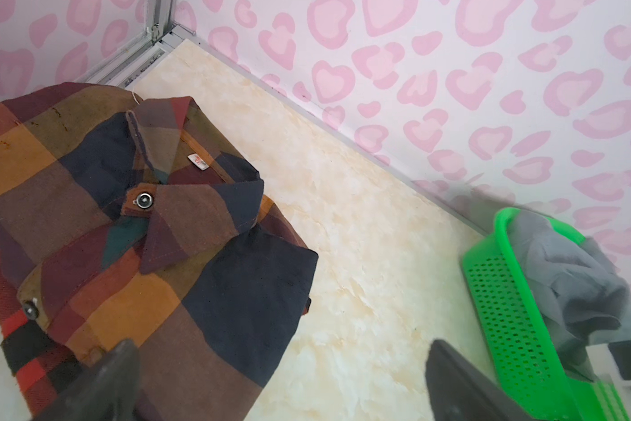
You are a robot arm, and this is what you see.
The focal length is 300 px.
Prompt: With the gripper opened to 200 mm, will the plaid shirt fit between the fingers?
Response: No

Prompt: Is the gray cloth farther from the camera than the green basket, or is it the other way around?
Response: I think the gray cloth.

